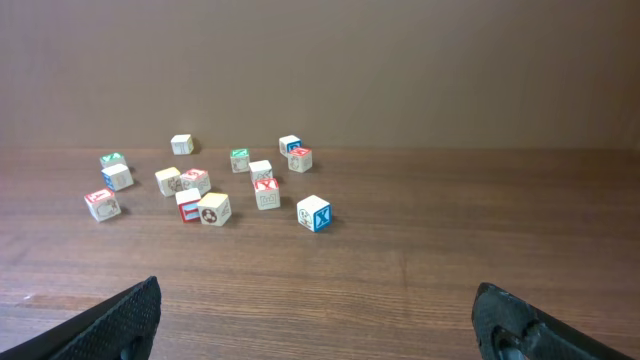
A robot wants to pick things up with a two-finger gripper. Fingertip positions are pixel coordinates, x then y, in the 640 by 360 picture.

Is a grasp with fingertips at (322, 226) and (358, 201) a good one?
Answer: No

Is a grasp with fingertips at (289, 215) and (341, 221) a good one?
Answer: Yes

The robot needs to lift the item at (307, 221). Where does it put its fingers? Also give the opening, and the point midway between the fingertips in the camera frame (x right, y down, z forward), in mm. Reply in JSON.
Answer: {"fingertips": [[286, 222], [342, 217]], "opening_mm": 72, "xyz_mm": [-3, 51, 412]}

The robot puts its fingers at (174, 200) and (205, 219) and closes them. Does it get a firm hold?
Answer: No

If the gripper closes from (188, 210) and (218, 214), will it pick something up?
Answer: No

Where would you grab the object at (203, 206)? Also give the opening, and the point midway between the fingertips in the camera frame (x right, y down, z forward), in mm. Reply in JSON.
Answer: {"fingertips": [[195, 222], [235, 206]], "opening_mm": 56, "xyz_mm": [-134, 47, 430]}

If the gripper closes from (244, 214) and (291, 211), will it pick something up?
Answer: No

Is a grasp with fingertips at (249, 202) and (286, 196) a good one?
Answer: Yes

